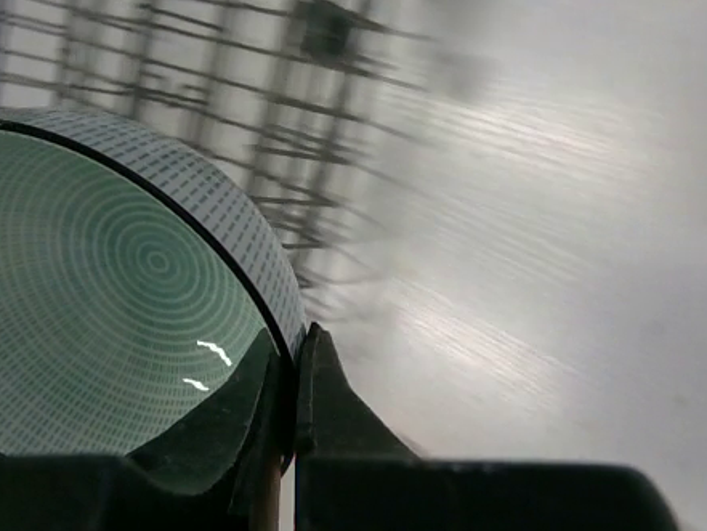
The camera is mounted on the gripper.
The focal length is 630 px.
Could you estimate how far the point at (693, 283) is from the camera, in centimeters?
It's roughly 29.9 centimeters from the lens.
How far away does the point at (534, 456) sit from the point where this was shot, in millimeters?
The camera is 352 millimeters from the point at (534, 456).
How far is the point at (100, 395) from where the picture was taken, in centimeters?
I'd say 17.7 centimeters.
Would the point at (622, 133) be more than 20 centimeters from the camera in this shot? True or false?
True.
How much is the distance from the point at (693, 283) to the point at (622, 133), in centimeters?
approx 7.8 centimeters
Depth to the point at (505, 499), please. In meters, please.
Approximately 0.033 meters.
